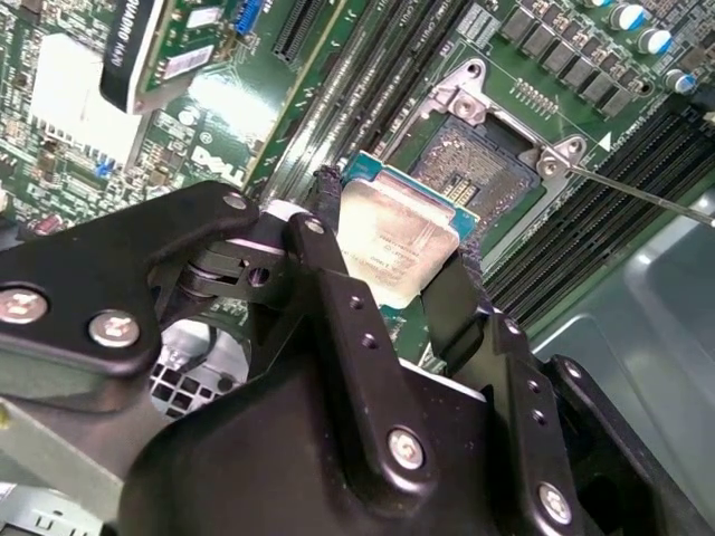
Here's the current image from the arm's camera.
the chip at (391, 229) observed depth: 6 inches
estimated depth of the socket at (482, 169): 8 inches
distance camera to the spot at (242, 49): 7 inches
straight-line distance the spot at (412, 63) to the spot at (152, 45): 4 inches
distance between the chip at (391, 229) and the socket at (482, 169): 3 inches
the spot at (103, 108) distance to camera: 7 inches
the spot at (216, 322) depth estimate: 10 inches
